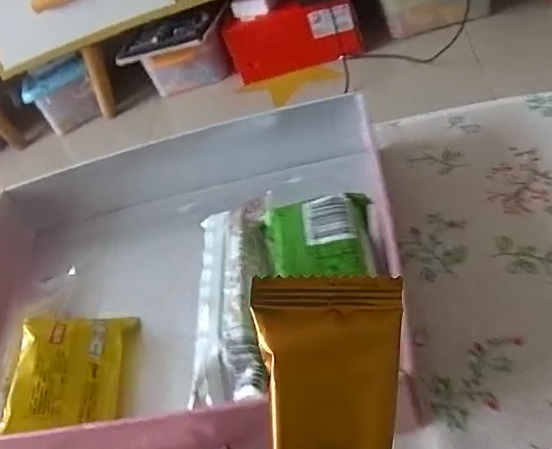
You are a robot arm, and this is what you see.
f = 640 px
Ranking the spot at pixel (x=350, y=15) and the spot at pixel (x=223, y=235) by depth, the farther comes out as the spot at pixel (x=350, y=15).
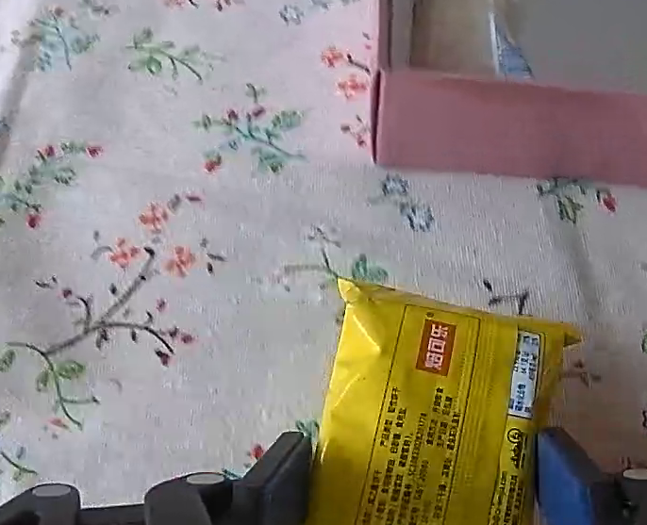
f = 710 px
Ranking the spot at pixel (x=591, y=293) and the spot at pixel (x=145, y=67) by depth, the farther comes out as the spot at pixel (x=145, y=67).
